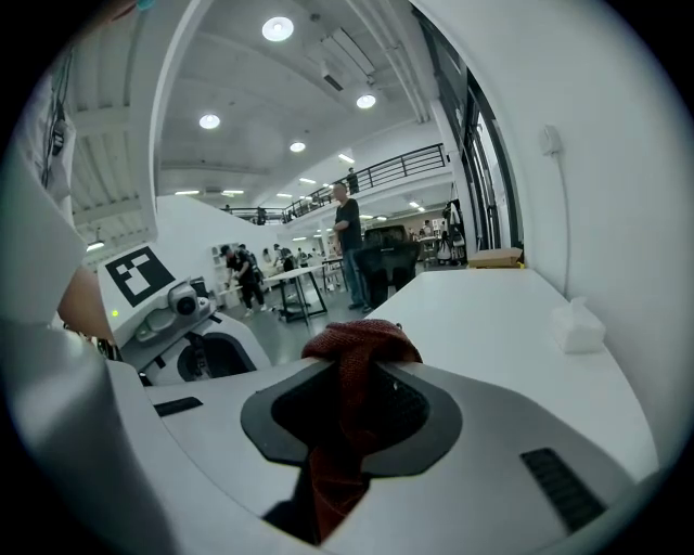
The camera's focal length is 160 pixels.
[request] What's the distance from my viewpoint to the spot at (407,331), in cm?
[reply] 39.9 cm.
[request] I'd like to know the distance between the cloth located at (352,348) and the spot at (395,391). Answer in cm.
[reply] 3.5 cm.
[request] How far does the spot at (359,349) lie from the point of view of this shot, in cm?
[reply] 9.5 cm.
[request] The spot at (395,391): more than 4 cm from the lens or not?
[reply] Yes.
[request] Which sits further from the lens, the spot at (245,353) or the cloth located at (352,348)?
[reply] The spot at (245,353).
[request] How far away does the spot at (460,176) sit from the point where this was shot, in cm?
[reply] 336.4 cm.
